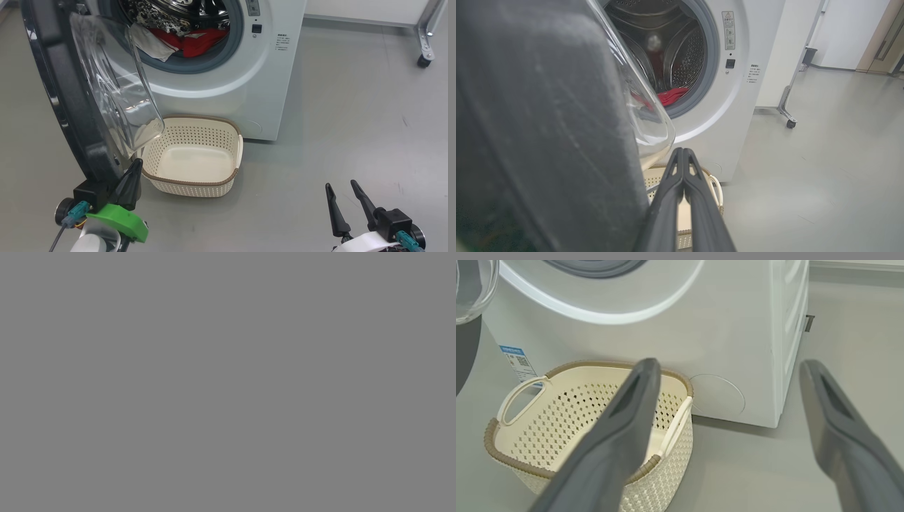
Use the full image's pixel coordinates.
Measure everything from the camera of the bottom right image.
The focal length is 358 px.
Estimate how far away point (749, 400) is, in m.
0.589
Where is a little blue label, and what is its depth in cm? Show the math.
Location: (515, 359)
Edge pixels: (509, 346), (529, 378)
Apparent size = sqrt((529 - 509)^2 + (378 - 346)^2) = 38 px
Real size: about 7.7 cm
Distance from the camera = focal length * real size / apparent size = 358 * 7.7 / 38 = 72.5 cm
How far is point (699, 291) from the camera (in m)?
0.494
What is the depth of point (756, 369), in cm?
54.5
